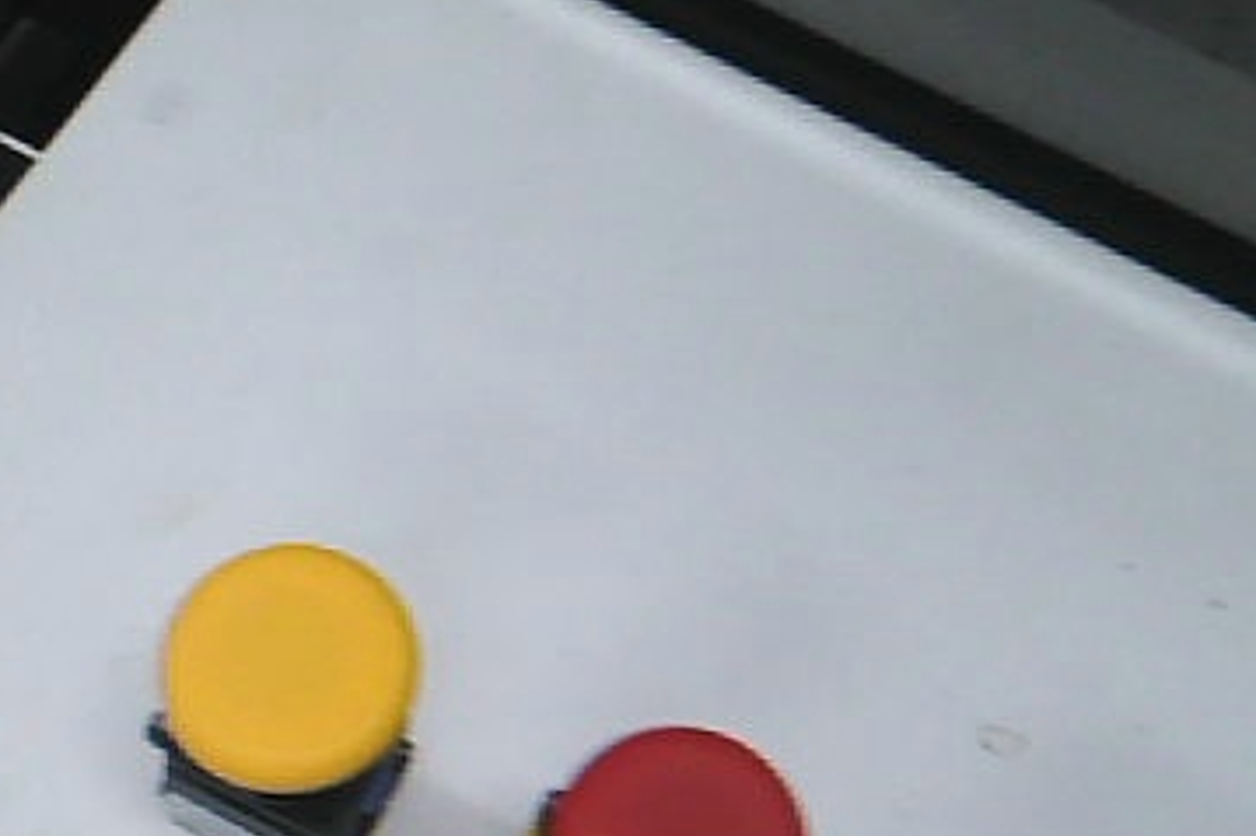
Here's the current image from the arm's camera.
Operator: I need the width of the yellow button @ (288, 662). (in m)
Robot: 0.037 m
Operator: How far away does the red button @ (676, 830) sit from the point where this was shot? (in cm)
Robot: 24.8 cm
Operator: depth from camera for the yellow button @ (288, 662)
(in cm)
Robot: 25.1 cm
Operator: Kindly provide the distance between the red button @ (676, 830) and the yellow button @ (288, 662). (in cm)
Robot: 6.2 cm
